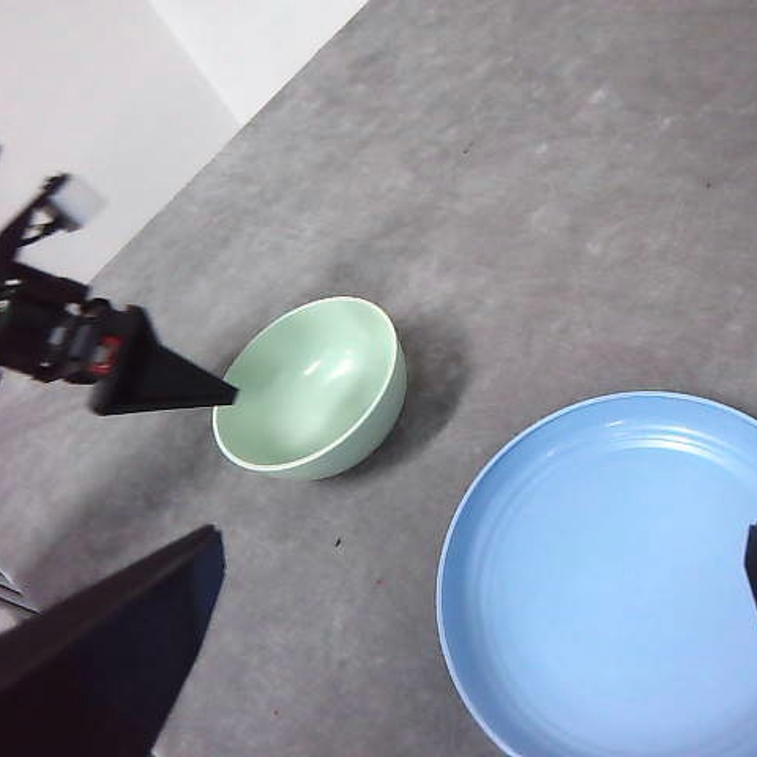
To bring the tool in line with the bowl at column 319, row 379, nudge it left.
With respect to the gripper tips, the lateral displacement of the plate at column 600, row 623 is 5.7 cm right.
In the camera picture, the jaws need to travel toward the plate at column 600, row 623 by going down.
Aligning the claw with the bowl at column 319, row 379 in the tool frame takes 12.3 cm left and 12.3 cm down.
